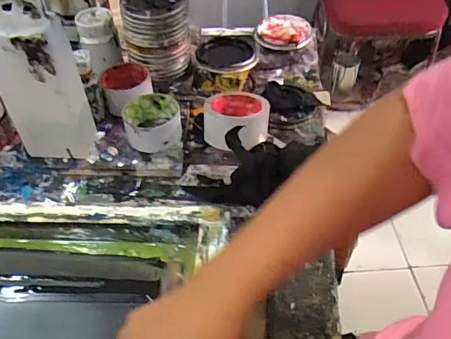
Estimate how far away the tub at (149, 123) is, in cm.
66.1
